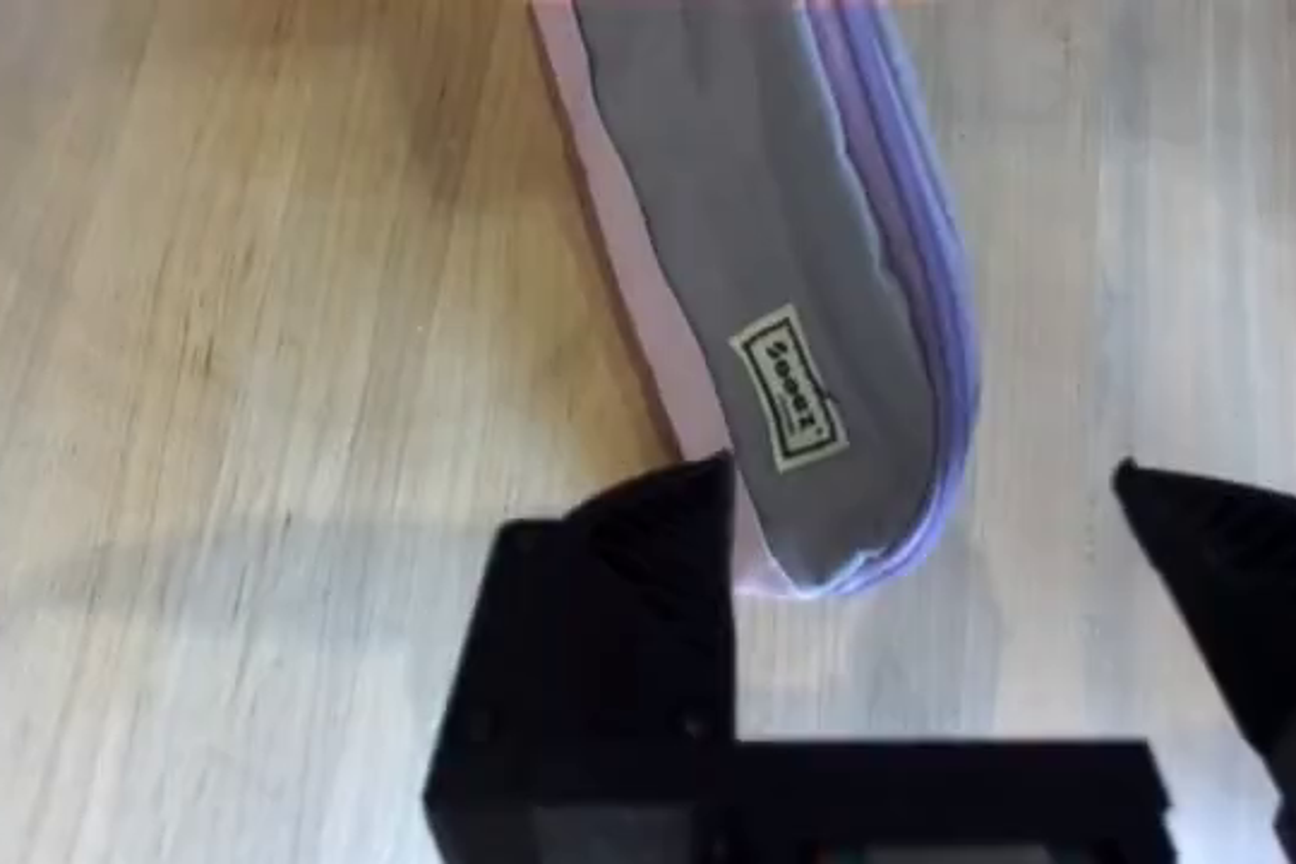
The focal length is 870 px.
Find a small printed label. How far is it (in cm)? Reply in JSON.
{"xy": [807, 428], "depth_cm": 22.1}
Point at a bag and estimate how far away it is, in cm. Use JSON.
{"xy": [764, 178], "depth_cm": 21.7}
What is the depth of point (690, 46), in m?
0.23
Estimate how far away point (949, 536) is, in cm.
29.7
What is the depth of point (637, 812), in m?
0.10
